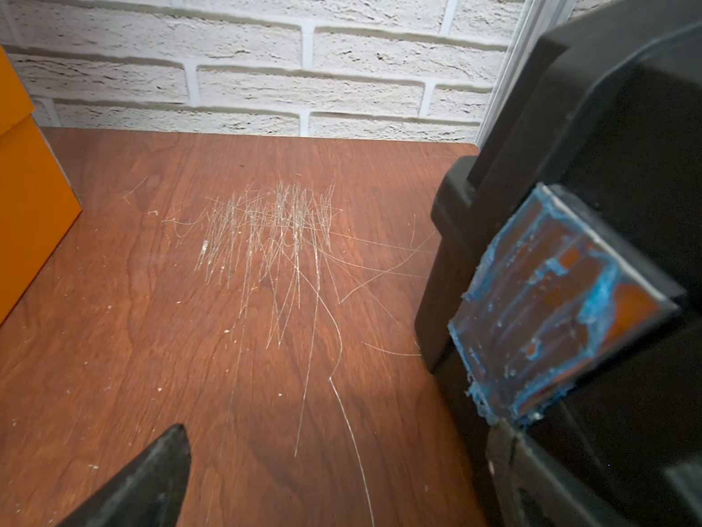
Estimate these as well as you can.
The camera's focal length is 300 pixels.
Up or down in my own frame, to aim at the orange shoebox at pixel x=0, y=202? up
Would lining up on the orange shoebox at pixel x=0, y=202 mean heading right? no
Going 3 inches along the direction the fingers point: short of the orange shoebox at pixel x=0, y=202 still? yes
